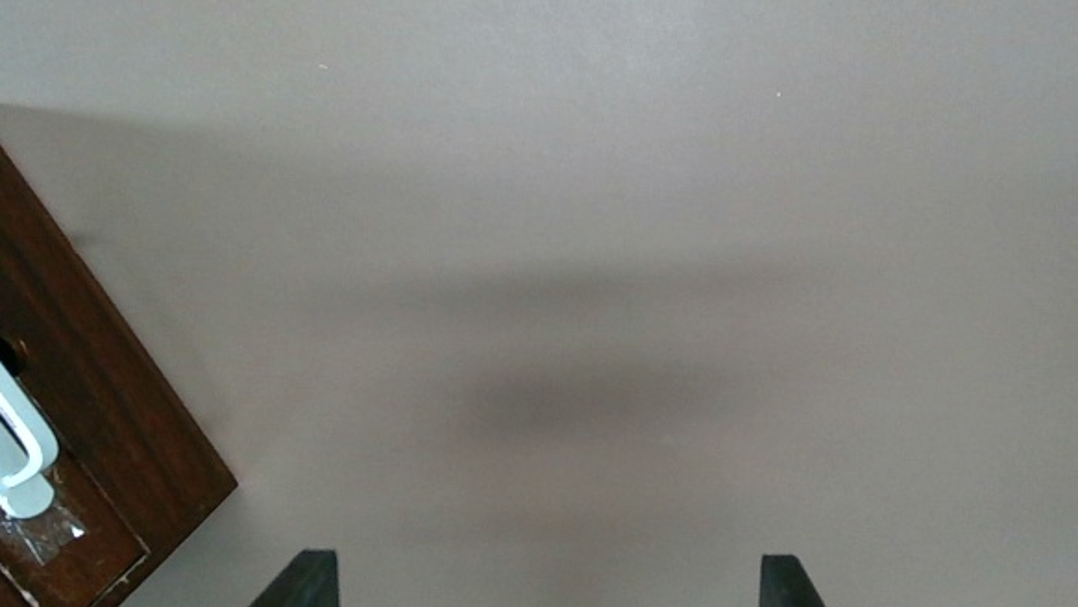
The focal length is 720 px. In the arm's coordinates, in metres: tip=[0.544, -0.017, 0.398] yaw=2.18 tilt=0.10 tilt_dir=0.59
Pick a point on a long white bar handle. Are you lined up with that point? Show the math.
Long white bar handle: at (26, 469)
Where the gripper would land: (578, 225)
Gap right in the image ≈ -0.333 m
Gap up in the image ≈ -0.116 m
Image right, in the arm's axes = (cos(yaw), sin(yaw)) = (cos(2.18), sin(2.18)) = (-0.572, 0.820)
Image up, in the arm's axes = (-sin(yaw), cos(yaw)) = (-0.820, -0.572)
Move = gap right × image right + gap up × image up = -0.333 × (-0.572, 0.820) + (-0.116) × (-0.820, -0.572) = (0.286, -0.207) m
New position = tip + move = (0.544, -0.017) + (0.286, -0.207) = (0.830, -0.224) m
Length of the move = √(0.286² + (-0.207)²) = 0.353 m
Lined up (within 0.02 m)? 0.353 ≥ 0.02, so no
